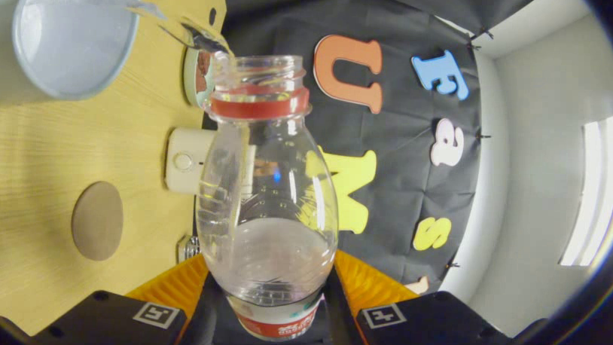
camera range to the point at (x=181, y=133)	15 inches.
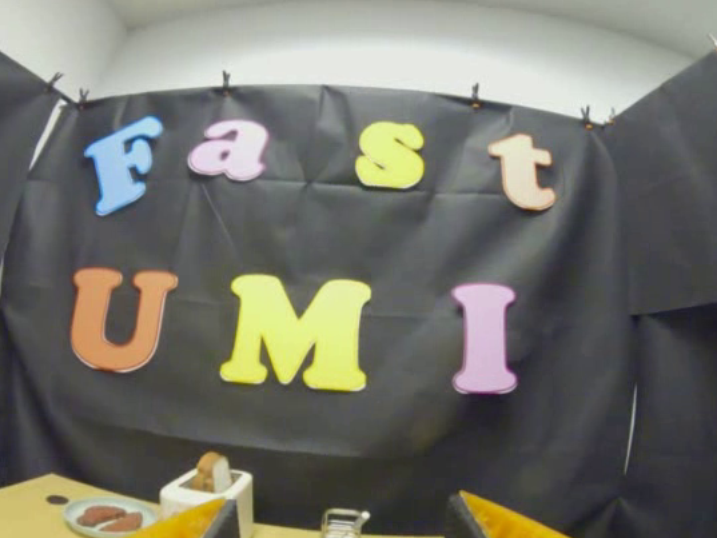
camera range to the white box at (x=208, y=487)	26 inches.
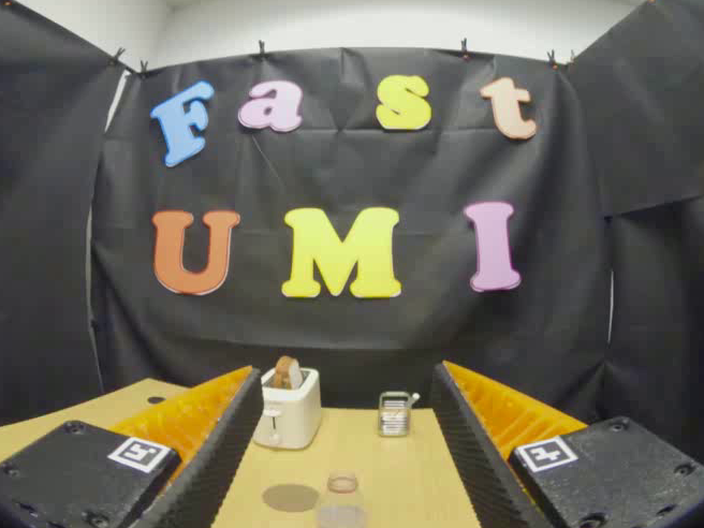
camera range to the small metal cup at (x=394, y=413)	29 inches.
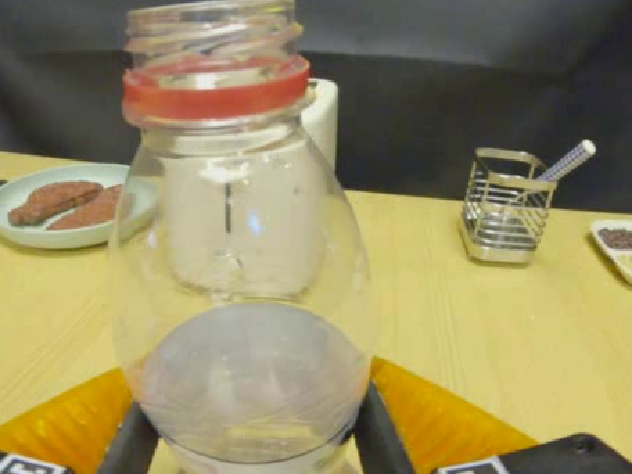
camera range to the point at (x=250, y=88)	3 inches.
